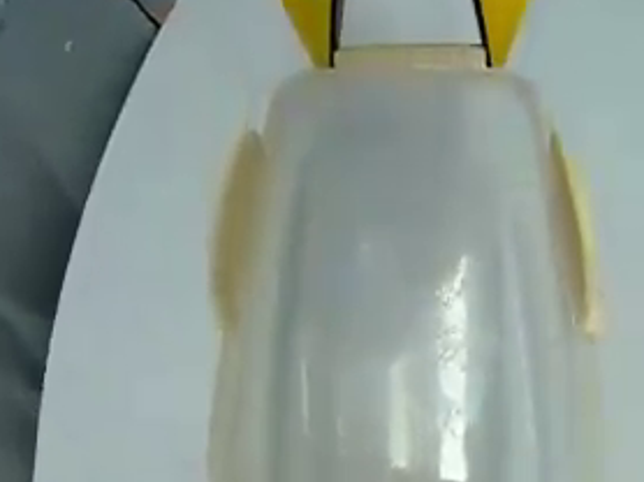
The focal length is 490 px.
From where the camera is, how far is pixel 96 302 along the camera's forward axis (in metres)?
0.262

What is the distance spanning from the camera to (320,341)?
18.7cm

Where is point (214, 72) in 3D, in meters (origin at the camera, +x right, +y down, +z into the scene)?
(-0.082, -0.125, 0.343)

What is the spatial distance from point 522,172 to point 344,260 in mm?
89

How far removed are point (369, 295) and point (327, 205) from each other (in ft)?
0.150

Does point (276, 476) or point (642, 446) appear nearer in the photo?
point (276, 476)

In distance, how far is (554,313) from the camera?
176mm

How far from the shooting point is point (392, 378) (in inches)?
6.94

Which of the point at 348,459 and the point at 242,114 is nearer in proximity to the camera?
the point at 348,459

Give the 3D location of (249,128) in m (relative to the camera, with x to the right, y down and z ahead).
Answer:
(-0.048, -0.073, 0.311)

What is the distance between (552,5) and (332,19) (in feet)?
0.957

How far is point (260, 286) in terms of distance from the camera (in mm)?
201

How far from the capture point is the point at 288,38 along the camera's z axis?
354 millimetres

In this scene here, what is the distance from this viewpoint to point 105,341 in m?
0.250

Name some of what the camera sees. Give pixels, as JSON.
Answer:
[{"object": "clear plastic container", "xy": [401, 341]}]

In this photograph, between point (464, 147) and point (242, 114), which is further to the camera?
point (242, 114)

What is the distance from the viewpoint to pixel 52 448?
22.4cm

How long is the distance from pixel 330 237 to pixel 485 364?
0.270 feet
